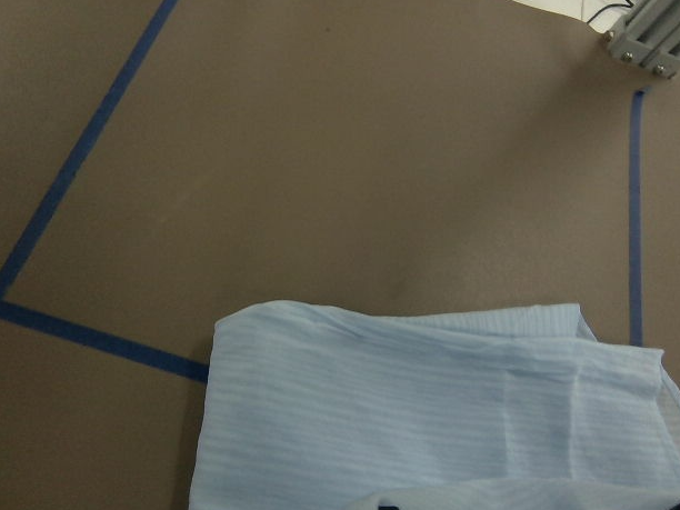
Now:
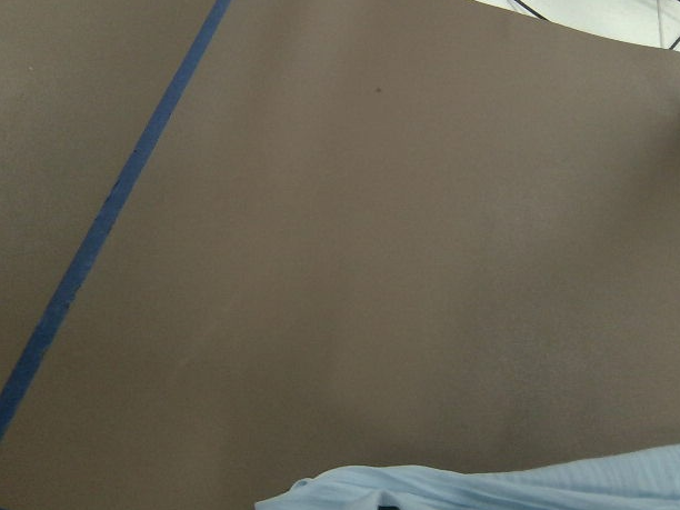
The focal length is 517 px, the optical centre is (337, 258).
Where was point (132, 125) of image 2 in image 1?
[126, 41]
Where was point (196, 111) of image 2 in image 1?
[177, 35]
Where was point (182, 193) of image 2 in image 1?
[165, 96]
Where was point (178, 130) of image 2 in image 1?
[162, 48]
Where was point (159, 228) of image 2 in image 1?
[147, 121]
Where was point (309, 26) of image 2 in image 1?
out of view
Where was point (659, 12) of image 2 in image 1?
out of view
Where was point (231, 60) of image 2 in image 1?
out of view
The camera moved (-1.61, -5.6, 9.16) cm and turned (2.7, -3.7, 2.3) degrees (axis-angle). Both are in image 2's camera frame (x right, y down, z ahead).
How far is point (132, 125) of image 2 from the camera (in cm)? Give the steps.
Match in image 1: (126, 41)
Lens distortion: small
Without the rotation = (126, 41) rotated by (-2.7, 3.7, -2.3) degrees = (160, 81)
Shift in y = 81 - 125 = -44 px
Pixels from centre = 81 - 258 = -177 px
Depth = (focal length * move down - pixels from centre * move ahead) / shift = (517 * (-5.6) - (-177) * 9.16) / (-44) = (-2895.2 - (-1621.32)) / (-44) = -1273.88 / (-44) = 29.0 cm
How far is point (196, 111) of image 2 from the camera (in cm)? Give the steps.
Match in image 1: (177, 35)
Lens distortion: small
Without the rotation = (177, 35) rotated by (-2.7, 3.7, -2.3) degrees = (208, 73)
Shift in y = 73 - 111 = -38 px
Pixels from centre = 73 - 258 = -185 px
Depth = (focal length * move down - pixels from centre * move ahead) / shift = (517 * (-5.6) - (-185) * 9.16) / (-38) = (-2895.2 - (-1694.6)) / (-38) = -1200.6 / (-38) = 31.6 cm
